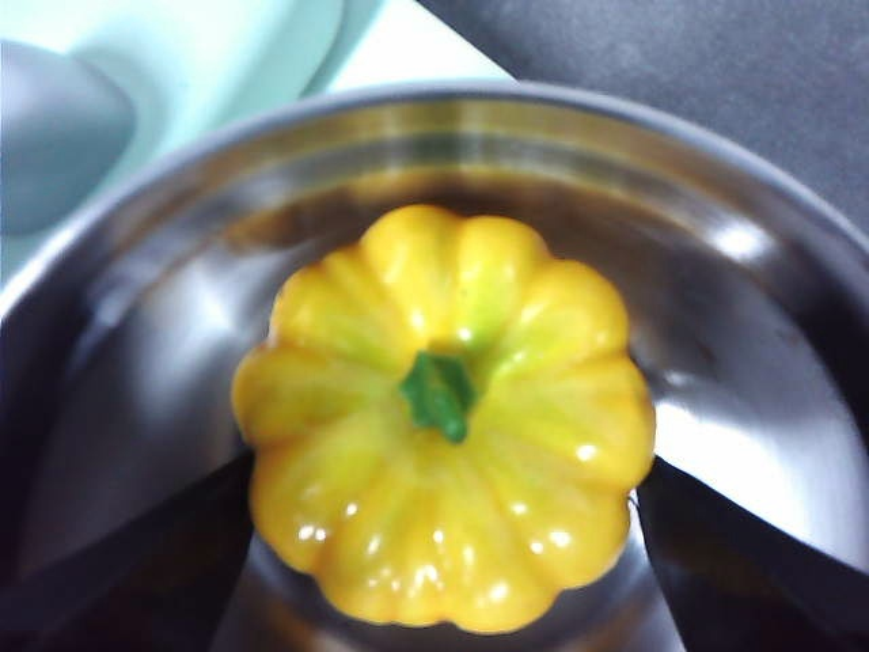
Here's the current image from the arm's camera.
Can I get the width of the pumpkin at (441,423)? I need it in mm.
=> 67
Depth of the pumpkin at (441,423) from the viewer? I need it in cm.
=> 9.1
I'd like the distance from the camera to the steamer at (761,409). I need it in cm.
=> 14.8
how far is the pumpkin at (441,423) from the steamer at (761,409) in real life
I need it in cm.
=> 9.5
